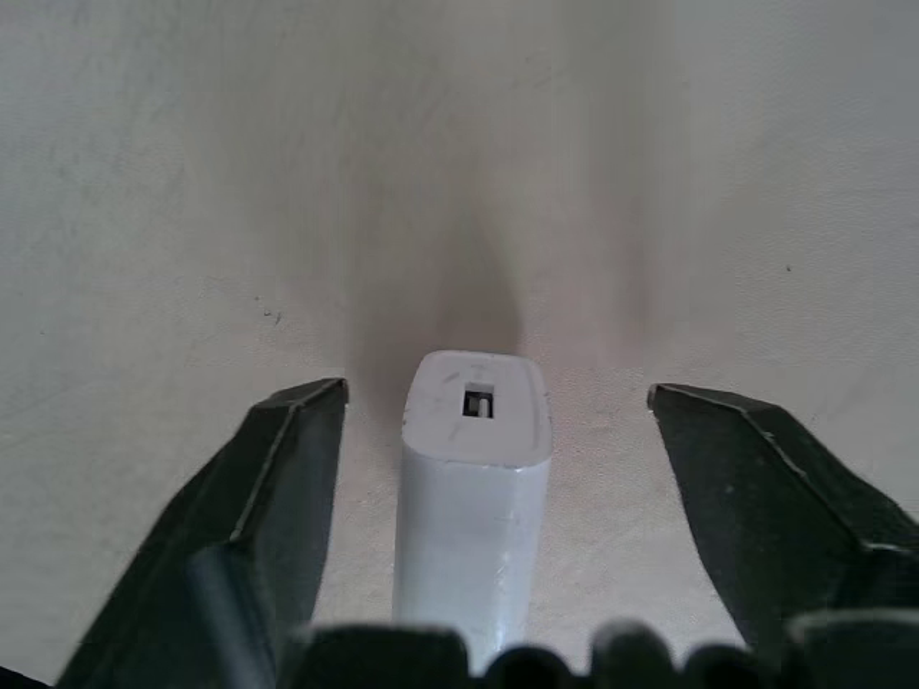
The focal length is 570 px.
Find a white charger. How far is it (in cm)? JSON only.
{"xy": [477, 427], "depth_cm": 8.8}
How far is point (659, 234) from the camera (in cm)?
11.3
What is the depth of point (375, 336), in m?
0.123
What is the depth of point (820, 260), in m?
0.115
